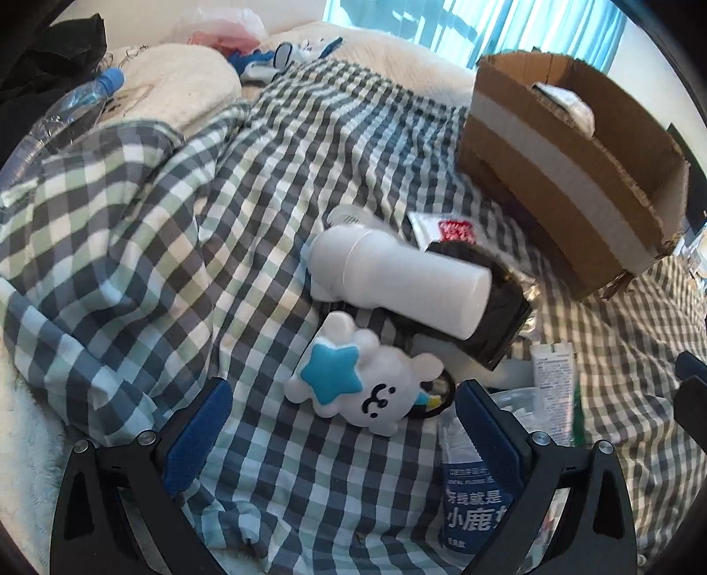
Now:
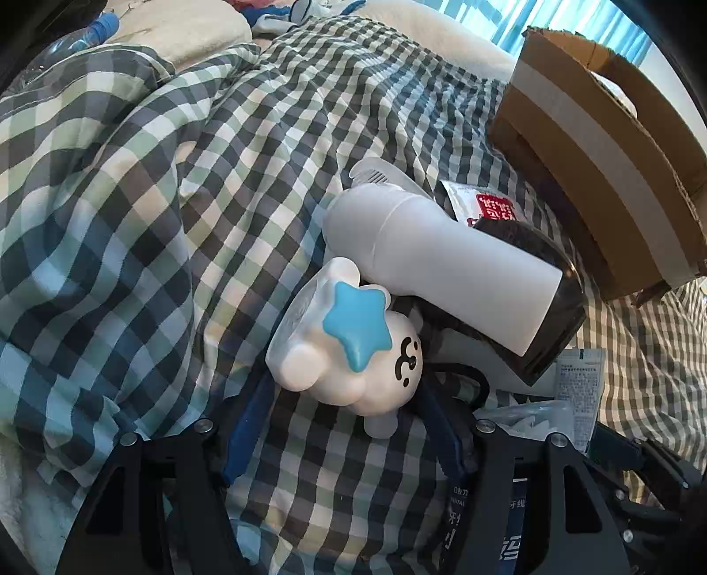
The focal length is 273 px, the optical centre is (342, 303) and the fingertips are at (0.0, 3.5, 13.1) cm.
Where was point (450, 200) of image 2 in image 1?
[414, 229]
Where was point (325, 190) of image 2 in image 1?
[310, 231]
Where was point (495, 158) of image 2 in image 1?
[458, 185]
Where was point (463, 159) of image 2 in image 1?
[430, 190]
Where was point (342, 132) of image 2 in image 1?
[322, 179]
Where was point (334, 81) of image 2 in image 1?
[314, 132]
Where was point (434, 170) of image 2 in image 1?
[402, 204]
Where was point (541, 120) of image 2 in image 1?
[497, 143]
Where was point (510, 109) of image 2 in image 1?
[470, 136]
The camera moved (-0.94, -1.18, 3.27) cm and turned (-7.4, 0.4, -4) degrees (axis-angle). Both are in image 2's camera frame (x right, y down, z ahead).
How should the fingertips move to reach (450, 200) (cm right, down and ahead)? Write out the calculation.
Same point in image 1: (414, 229)
Lens distortion: too large to triangulate
Depth ≈ 15.3 cm
Right of the camera ≈ 6.8 cm
Down from the camera ≈ -6.5 cm
Offset = (right, down, depth) - fingertips = (6.8, -6.5, 15.3) - (0.0, 3.5, 13.1) = (6.8, -10.0, 2.2) cm
Is that point where the fingertips would close? no
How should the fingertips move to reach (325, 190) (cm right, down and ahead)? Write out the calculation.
Same point in image 1: (310, 231)
Lens distortion: small
Without the rotation = (310, 231) rotated by (7.4, -0.4, 4) degrees = (313, 189)
Shift in x = 313 - 325 = -12 px
Pixels from centre = 313 - 342 = -29 px
Depth = (focal length · move right - pixels from centre · move ahead) / shift = (273 · (-0.94) - (-29) · 3.27) / (-12) = (-256.62 - (-94.83)) / (-12) = -161.79 / (-12) = 13.5 cm
Right of the camera ≈ -0.9 cm
Down from the camera ≈ -6.0 cm
Offset = (right, down, depth) - fingertips = (-0.9, -6.0, 13.5) - (0.0, 3.5, 13.1) = (-0.9, -9.5, 0.4) cm
Is that point where the fingertips would close? no
